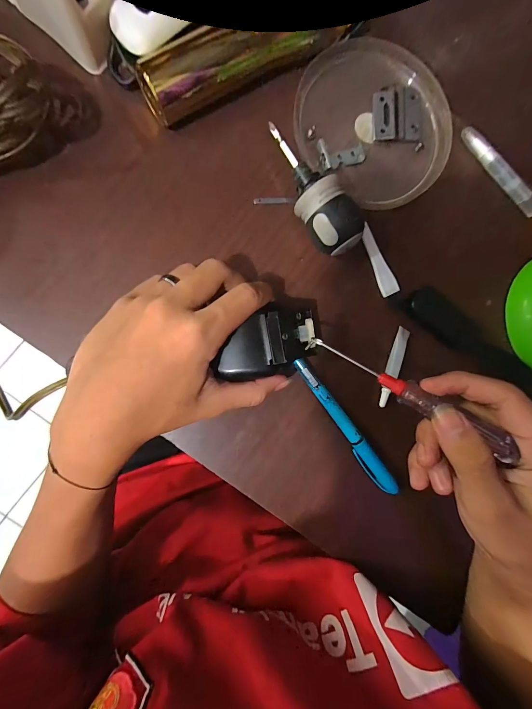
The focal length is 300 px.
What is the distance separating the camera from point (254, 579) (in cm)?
24.3

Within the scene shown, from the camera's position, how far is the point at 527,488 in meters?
0.16

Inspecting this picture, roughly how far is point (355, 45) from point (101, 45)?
195 millimetres

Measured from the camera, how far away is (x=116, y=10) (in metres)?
0.20

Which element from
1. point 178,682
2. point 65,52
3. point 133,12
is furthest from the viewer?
point 65,52

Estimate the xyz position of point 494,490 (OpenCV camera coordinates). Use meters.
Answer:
(0.118, 0.070, 0.154)

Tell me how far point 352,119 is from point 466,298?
0.18 m

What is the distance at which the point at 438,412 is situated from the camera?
0.17m

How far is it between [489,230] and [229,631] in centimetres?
38.2

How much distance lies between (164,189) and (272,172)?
87 millimetres

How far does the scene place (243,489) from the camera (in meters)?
0.24

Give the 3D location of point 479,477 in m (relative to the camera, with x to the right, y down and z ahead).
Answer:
(0.111, 0.064, 0.155)

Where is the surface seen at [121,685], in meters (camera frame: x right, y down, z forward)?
(-0.079, 0.181, 0.164)

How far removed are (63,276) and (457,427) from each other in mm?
275

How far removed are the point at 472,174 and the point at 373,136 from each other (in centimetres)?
9.8

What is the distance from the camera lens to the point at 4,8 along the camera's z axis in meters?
0.21

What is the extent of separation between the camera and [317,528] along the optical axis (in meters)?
0.25

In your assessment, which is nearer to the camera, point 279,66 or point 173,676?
point 173,676

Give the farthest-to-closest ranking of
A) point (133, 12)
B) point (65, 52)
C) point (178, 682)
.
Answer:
point (65, 52), point (133, 12), point (178, 682)

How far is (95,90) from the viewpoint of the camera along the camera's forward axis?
0.739ft

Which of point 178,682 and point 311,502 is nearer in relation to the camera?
point 178,682

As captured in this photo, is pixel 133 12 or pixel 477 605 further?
pixel 477 605

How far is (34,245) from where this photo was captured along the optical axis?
216mm
